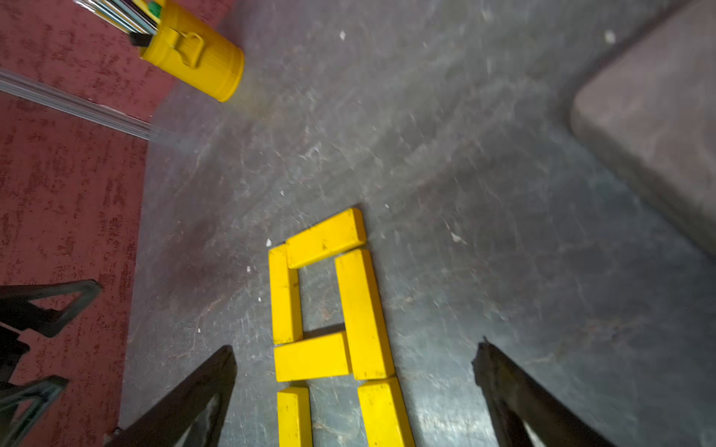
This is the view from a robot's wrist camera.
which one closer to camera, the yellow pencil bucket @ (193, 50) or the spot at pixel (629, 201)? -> The spot at pixel (629, 201).
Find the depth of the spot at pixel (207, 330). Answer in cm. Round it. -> 36 cm.
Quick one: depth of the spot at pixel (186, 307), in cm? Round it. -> 41 cm.
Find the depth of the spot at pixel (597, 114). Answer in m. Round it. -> 0.12 m.
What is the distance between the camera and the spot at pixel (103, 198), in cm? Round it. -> 64 cm.
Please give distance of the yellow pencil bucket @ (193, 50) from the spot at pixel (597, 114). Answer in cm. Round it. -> 47 cm.
